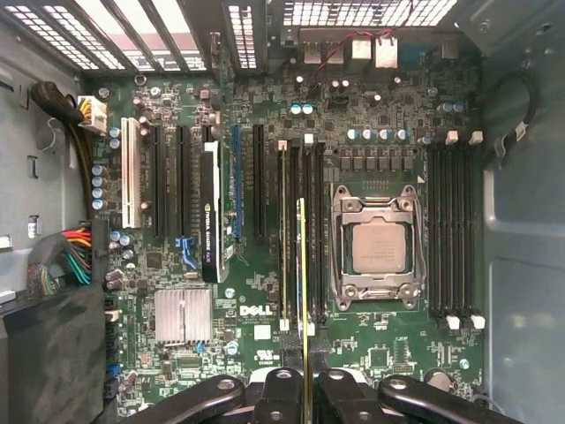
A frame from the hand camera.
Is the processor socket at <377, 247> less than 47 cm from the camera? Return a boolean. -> true
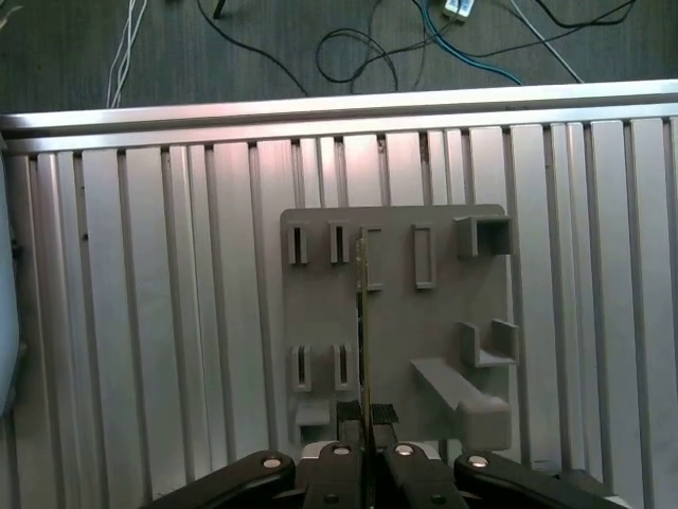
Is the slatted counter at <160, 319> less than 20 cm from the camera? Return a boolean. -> false
